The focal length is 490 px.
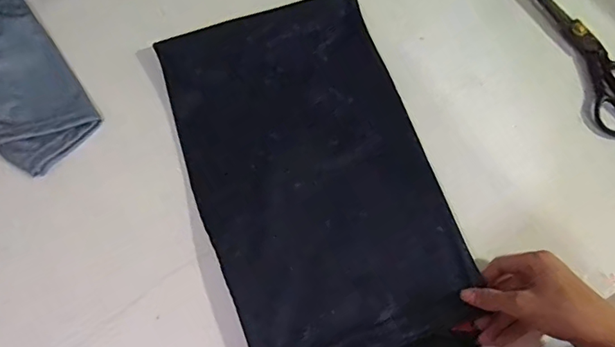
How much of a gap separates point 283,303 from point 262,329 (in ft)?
0.10

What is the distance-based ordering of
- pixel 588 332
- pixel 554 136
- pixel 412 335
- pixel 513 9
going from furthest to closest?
pixel 513 9
pixel 554 136
pixel 412 335
pixel 588 332

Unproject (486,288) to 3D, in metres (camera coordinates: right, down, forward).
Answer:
(0.165, 0.106, 0.443)

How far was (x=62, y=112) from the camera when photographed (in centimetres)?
55.9

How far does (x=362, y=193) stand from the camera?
50.6cm

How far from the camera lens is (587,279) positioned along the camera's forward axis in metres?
0.47

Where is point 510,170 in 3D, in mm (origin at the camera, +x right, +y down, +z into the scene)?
(215, -3, 511)

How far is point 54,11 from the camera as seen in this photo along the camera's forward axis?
59.0cm

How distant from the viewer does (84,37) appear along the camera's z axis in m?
0.58

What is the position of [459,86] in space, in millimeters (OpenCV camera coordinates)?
(169, -96, 545)

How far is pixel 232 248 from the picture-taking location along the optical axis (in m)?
0.49

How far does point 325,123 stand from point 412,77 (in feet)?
0.37

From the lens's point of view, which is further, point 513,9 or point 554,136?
point 513,9

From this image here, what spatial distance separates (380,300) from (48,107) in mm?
413

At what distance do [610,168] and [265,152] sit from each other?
36.5 cm

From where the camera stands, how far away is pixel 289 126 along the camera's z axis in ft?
1.76

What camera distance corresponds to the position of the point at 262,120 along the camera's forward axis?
539 millimetres

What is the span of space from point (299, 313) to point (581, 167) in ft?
1.09

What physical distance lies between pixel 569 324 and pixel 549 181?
17.1 cm

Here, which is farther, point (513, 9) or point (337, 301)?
point (513, 9)

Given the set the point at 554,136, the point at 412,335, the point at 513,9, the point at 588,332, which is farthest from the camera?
the point at 513,9

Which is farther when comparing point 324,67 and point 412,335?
point 324,67

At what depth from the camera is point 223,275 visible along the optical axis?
0.48 meters
